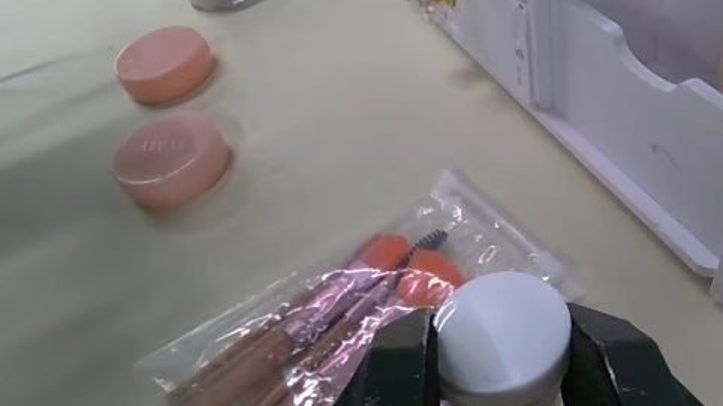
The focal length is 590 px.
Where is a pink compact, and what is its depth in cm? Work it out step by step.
Pixel: (171, 158)
Edges: (125, 191), (218, 129)
Size in the image = √((218 − 125)² + (191 − 129)²) = 112 px
Actual size ≈ 4.9 cm
Distance = focal length × actual size ÷ size in the image = 590 × 4.9 ÷ 112 = 25.8 cm
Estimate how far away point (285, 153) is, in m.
0.277
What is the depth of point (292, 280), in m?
0.226
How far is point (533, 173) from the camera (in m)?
0.239
